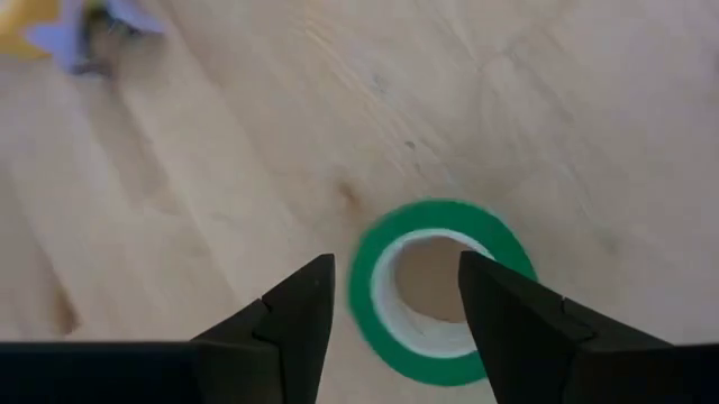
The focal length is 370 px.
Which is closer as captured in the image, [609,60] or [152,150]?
[609,60]

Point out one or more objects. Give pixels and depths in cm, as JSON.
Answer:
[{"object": "green tape roll", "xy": [440, 293], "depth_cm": 14.2}]

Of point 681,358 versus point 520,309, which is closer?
point 681,358

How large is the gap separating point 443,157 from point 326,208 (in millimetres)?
52

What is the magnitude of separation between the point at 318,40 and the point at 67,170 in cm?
15.5

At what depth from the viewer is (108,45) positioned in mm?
184

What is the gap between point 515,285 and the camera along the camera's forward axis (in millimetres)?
80

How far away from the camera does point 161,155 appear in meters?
0.178

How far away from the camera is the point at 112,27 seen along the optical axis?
17.6 centimetres

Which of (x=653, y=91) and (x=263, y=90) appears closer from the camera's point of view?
(x=653, y=91)

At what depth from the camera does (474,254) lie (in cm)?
10.3

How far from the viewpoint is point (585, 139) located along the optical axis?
127 mm

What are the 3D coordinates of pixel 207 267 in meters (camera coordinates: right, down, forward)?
(-0.073, 0.030, 0.173)

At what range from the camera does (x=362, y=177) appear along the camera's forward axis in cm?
15.0

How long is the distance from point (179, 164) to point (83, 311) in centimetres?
10.2

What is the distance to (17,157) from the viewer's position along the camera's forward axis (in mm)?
206

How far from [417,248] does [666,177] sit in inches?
3.46

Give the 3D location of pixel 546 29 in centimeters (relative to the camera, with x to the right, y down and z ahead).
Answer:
(6.6, -6.3, 12.9)
